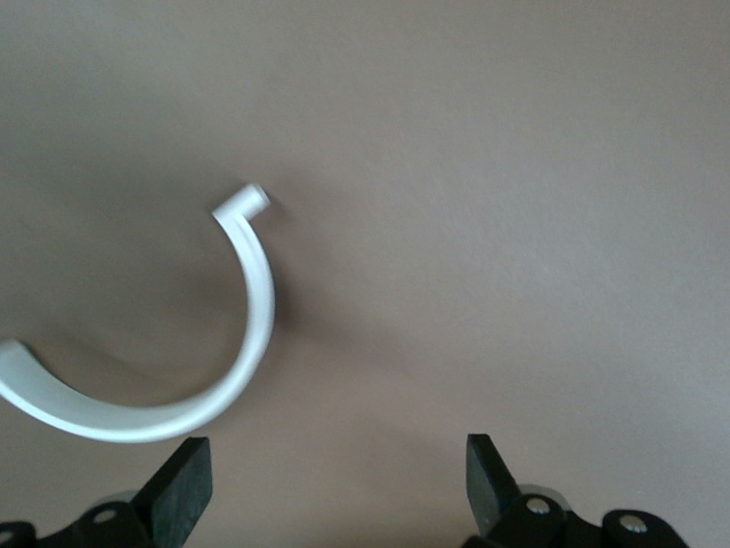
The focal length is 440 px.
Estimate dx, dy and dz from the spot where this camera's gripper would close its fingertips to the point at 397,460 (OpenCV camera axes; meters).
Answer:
(0.029, 0.055, 0.119)

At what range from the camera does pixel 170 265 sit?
9.87 inches

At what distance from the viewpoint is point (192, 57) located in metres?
0.230

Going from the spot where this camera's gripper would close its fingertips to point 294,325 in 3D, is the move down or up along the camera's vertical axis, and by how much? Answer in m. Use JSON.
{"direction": "up", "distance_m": 0.034}

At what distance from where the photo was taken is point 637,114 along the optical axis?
249 millimetres

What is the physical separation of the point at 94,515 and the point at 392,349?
183 millimetres

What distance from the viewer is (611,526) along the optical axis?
9.5 cm

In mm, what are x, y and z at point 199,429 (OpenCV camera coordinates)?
(-105, 93, 272)

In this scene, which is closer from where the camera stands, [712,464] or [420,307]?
[420,307]

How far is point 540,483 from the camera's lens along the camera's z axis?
0.293 m

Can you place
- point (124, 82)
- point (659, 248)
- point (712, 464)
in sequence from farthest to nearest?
point (712, 464) > point (659, 248) > point (124, 82)

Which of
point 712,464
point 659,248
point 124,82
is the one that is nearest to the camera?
point 124,82

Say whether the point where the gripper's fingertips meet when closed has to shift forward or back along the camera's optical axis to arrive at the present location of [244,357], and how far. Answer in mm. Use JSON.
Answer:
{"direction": "forward", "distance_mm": 86}

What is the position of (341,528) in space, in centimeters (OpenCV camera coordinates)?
(-1.8, 16.5, 29.1)

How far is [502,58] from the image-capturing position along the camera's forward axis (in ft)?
0.783

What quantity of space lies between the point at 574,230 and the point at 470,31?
126mm

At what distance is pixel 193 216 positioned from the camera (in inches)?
9.68

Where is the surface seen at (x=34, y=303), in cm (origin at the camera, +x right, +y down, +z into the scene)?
(-19.1, 1.4, 25.1)

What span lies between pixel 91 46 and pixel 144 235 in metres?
0.099

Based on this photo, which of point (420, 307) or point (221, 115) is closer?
point (221, 115)

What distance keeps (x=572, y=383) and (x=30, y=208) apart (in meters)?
0.334

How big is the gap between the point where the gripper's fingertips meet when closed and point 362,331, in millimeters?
105

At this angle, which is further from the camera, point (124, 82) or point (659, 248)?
point (659, 248)

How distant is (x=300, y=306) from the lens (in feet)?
0.852

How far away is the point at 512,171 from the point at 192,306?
0.656 ft

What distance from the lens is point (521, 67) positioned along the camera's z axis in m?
0.240

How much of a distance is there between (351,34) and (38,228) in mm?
202
